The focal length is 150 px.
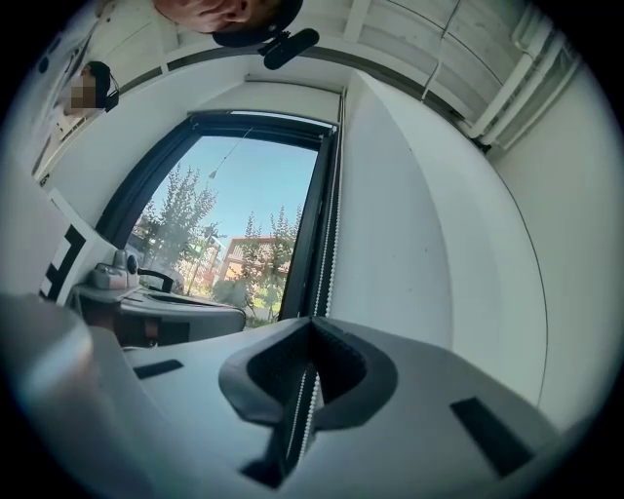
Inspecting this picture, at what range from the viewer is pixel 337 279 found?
10.15 inches

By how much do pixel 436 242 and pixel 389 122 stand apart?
175 millimetres

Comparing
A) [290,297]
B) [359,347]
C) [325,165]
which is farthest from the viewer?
[325,165]

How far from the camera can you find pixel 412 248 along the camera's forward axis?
9.2 centimetres

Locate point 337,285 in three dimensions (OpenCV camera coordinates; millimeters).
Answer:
(43, 65, 250)

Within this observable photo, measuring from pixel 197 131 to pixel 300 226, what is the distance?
0.725m

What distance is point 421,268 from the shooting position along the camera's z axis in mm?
87

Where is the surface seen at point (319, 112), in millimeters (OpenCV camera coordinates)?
(29, -602, 521)

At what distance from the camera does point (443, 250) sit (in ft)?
0.216

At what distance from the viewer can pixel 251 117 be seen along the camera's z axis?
0.467 meters

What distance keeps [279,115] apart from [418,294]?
2.362 ft

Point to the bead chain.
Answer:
(333, 264)

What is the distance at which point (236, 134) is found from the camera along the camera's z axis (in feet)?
1.678

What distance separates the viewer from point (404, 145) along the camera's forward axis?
115 mm

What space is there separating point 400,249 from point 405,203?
4.1 cm

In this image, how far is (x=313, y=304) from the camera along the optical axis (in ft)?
0.870

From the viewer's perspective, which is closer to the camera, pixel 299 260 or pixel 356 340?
pixel 356 340

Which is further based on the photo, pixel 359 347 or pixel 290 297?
pixel 290 297
